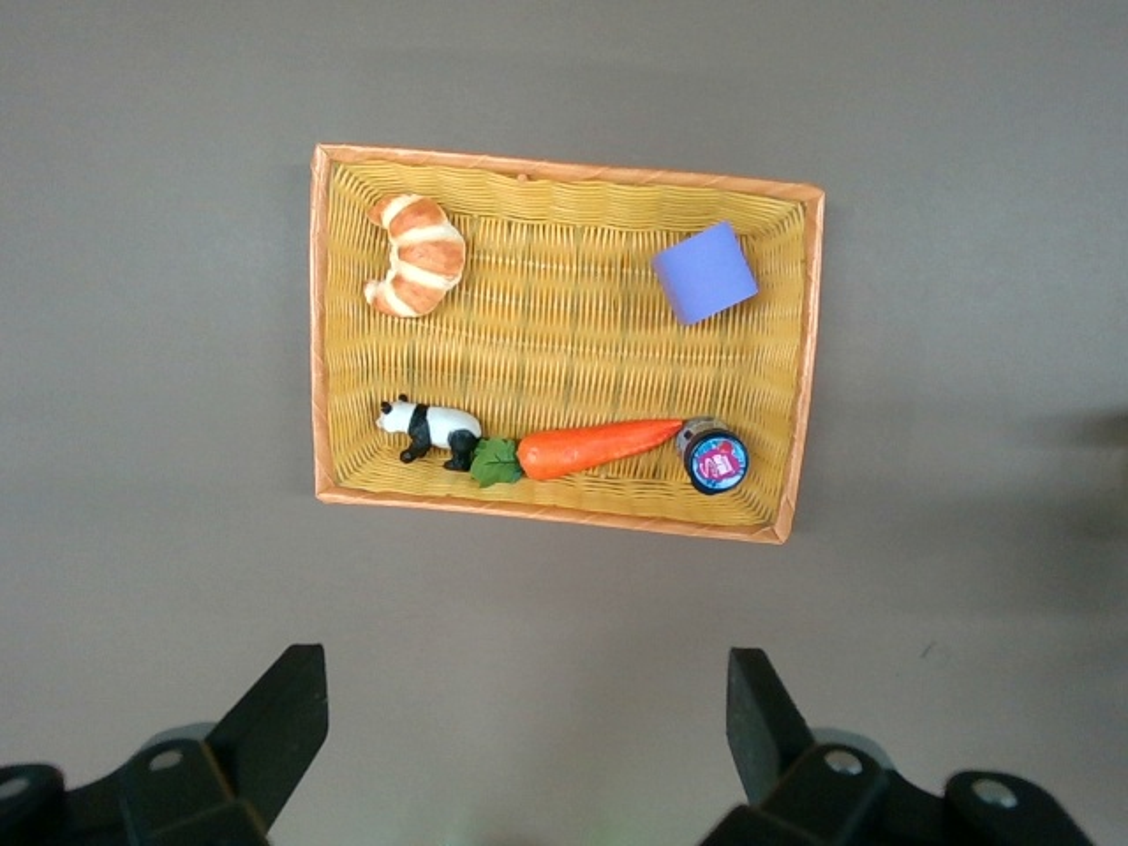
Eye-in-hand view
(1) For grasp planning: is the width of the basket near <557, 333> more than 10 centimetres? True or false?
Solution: true
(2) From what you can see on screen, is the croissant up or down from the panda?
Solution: up
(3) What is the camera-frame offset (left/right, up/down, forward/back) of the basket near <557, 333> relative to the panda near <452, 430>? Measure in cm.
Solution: right: 9.0, up: 8.4, forward: 1.5
